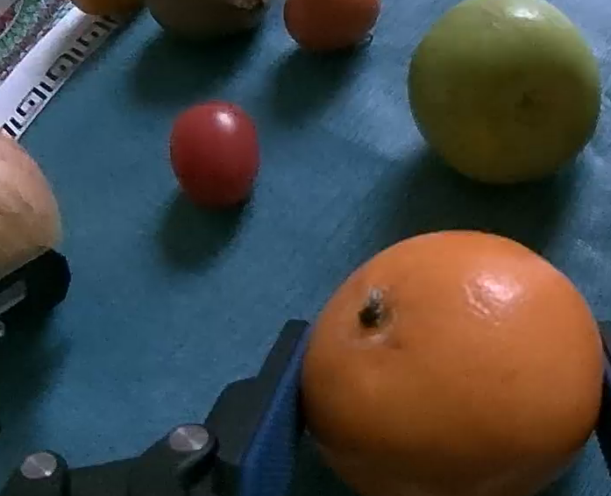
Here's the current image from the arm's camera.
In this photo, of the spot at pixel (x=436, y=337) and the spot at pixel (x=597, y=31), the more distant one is the spot at pixel (x=597, y=31).
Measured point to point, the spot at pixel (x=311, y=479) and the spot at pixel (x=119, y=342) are 7.7 cm apart.
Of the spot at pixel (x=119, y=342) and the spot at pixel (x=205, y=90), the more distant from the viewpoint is the spot at pixel (x=205, y=90).
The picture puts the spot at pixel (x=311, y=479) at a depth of 13.0 cm.
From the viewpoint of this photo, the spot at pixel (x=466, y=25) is 12.1 cm away.
